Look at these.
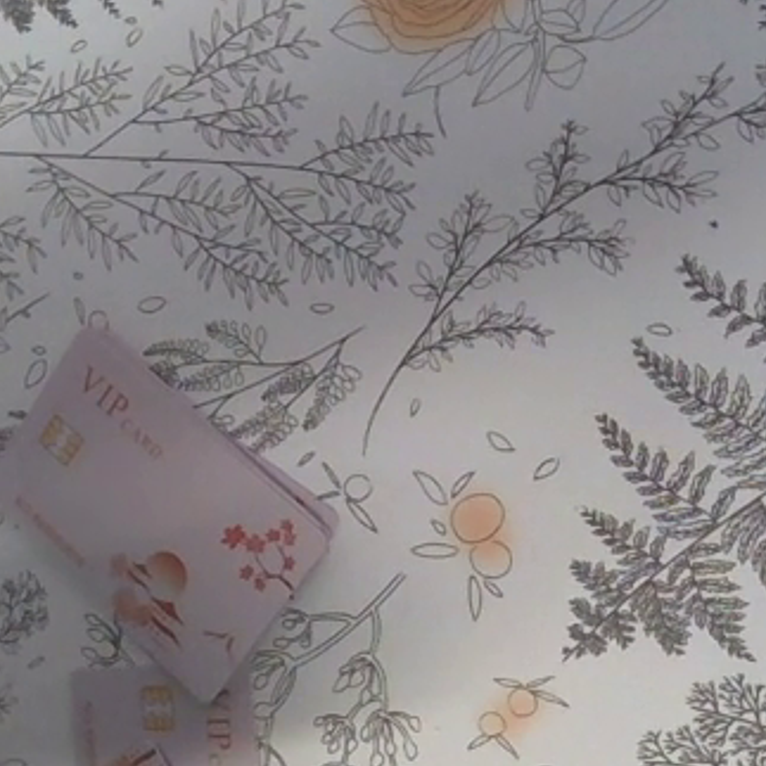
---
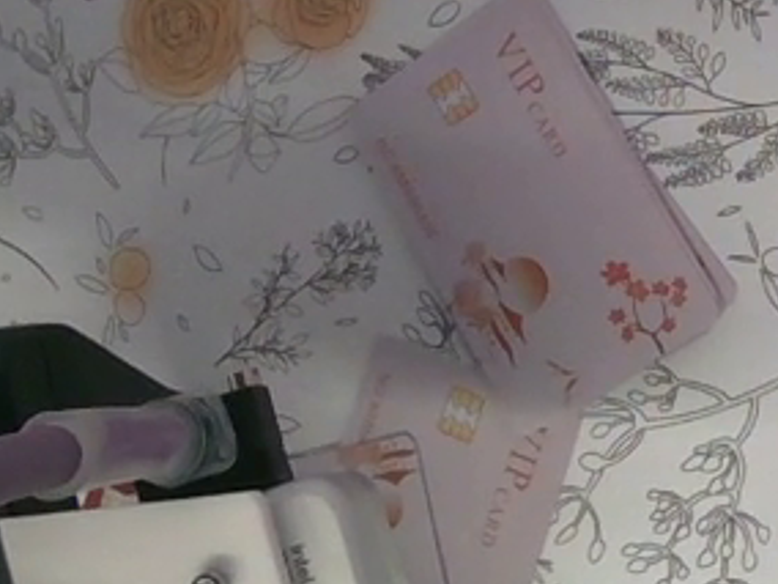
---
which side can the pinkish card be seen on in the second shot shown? Right
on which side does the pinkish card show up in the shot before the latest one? Left
